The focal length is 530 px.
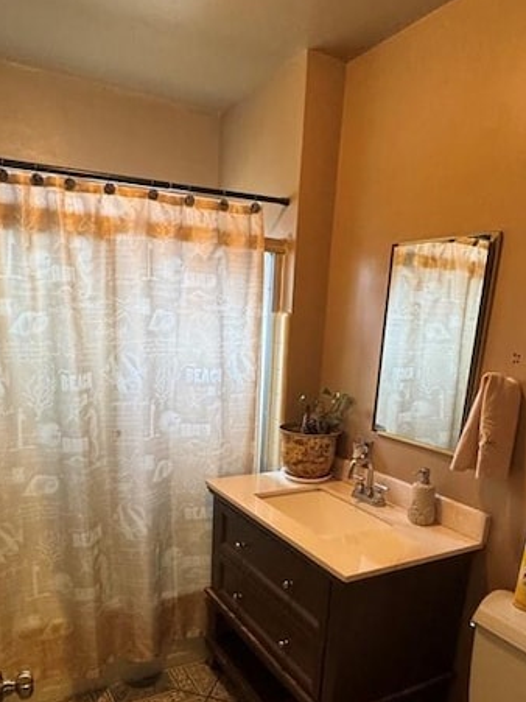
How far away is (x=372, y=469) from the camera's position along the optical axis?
6.49ft

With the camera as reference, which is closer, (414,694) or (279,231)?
(414,694)

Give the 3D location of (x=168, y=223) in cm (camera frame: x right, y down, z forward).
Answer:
(-35, -43, 208)

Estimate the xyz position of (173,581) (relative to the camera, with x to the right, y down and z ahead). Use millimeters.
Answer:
(-383, 993, 2105)

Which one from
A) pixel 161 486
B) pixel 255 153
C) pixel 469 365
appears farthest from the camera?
pixel 255 153

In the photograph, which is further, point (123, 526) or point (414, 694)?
point (123, 526)

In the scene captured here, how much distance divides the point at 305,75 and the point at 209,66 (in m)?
0.38

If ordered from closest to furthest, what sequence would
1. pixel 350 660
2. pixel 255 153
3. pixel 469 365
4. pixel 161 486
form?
pixel 350 660, pixel 469 365, pixel 161 486, pixel 255 153

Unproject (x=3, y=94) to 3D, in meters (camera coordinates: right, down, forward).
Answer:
(-1.01, -0.95, 2.31)

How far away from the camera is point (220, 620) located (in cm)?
204

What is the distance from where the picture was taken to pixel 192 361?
2.12 m

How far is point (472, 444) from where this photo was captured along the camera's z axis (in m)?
1.58

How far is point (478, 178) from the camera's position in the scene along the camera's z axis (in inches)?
68.6

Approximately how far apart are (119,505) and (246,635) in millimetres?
702

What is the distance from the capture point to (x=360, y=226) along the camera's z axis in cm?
217

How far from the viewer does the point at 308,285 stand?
229 cm

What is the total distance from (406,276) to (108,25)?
4.26 feet

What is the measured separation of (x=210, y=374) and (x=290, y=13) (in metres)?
1.17

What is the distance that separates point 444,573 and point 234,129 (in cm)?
208

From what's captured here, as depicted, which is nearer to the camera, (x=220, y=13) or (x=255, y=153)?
(x=220, y=13)

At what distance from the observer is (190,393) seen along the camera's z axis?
211cm

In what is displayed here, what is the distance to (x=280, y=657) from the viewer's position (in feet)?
5.26

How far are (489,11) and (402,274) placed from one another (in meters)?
0.71
